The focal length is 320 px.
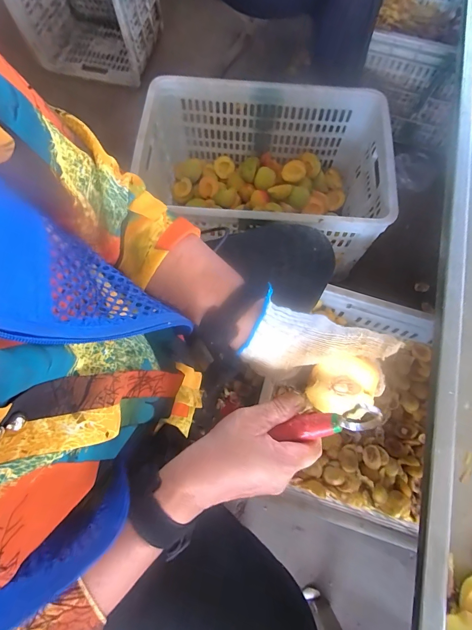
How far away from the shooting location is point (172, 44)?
4.138 feet

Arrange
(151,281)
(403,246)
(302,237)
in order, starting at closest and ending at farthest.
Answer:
(151,281) < (302,237) < (403,246)

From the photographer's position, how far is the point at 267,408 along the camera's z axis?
0.267m

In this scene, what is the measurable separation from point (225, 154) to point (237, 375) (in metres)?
0.758

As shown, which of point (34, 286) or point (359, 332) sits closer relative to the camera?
point (34, 286)

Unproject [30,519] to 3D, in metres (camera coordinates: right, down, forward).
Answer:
(-0.123, 0.122, 0.194)

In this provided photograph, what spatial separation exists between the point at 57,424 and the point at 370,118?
0.861 metres

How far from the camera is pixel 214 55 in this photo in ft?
3.881

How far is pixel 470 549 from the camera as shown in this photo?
33.4cm

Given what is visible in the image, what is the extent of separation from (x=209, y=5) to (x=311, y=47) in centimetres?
47.4

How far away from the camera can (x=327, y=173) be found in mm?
871

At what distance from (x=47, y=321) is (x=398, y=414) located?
63.2 centimetres

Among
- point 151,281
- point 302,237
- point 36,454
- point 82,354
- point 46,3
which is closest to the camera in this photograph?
point 36,454

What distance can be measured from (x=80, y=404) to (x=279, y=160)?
87.8 centimetres

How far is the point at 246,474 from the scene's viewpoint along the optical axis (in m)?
0.237

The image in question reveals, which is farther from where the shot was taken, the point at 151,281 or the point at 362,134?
the point at 362,134

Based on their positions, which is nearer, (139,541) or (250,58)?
(139,541)

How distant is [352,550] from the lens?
2.208ft

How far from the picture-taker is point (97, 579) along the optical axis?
21.8 centimetres

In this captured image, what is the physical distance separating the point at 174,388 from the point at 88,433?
108 millimetres

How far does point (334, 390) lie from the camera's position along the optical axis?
0.963 ft

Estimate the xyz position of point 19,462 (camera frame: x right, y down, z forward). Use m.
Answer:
(-0.112, 0.076, 0.167)

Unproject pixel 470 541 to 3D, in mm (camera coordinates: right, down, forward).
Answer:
(243, 235, 336)
